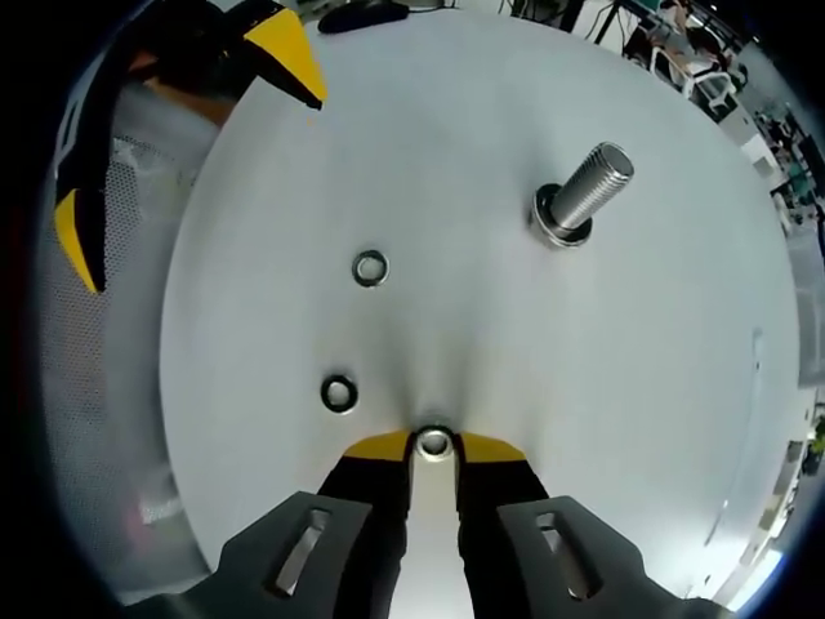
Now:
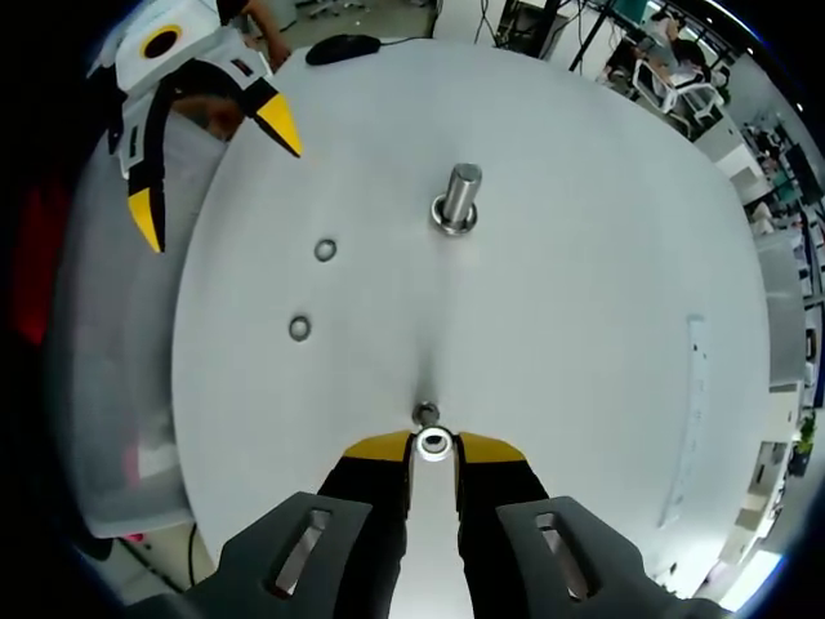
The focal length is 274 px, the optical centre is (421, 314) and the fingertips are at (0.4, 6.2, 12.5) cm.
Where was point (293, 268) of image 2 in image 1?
[323, 283]
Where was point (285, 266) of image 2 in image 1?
[312, 280]
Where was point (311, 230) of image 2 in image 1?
[347, 235]
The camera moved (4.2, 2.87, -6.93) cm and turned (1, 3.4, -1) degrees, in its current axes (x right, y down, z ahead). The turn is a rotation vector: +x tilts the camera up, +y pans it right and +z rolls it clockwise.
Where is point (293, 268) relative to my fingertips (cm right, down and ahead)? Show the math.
In image 1: (323, 283)
Lens distortion: too large to triangulate
Depth by eye ~ 19.9 cm
Right of the camera ~ -10.2 cm
Down from the camera ~ -3.6 cm
Offset = (right, down, depth) - fingertips = (-10.2, -3.6, 19.9) - (0.4, 6.2, 12.5) = (-10.6, -9.8, 7.4) cm
Would the fingertips close on that exact spot? no
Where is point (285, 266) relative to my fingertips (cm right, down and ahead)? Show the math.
In image 1: (312, 280)
Lens distortion: too large to triangulate
Depth by eye ~ 19.9 cm
Right of the camera ~ -10.9 cm
Down from the camera ~ -3.9 cm
Offset = (right, down, depth) - fingertips = (-10.9, -3.9, 19.9) - (0.4, 6.2, 12.5) = (-11.3, -10.1, 7.4) cm
Would the fingertips close on that exact spot? no
